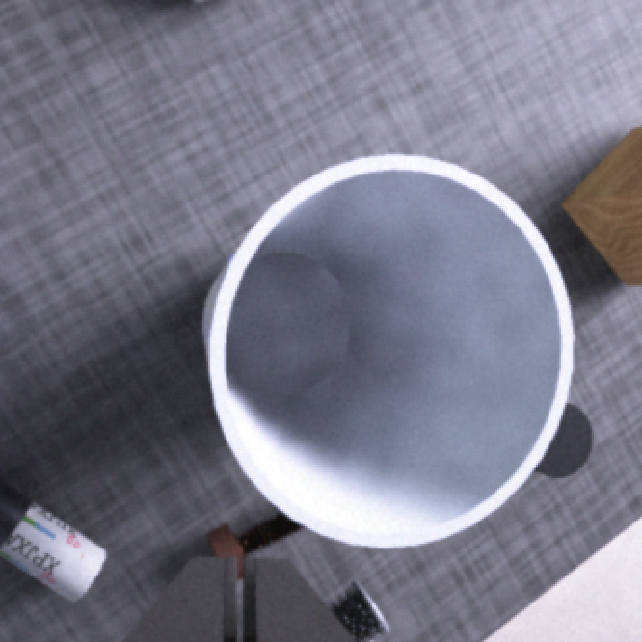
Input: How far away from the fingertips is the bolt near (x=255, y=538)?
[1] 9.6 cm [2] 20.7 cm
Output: [1] 9.6 cm
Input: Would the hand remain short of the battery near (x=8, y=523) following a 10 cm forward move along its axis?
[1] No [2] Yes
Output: [1] No
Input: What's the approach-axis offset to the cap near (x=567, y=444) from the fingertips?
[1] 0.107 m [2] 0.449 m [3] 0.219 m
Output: [1] 0.107 m
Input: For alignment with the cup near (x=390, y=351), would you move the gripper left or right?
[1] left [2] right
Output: [2] right
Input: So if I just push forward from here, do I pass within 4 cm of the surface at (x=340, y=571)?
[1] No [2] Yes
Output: [1] No
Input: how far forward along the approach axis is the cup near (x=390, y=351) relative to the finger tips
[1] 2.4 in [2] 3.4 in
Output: [2] 3.4 in
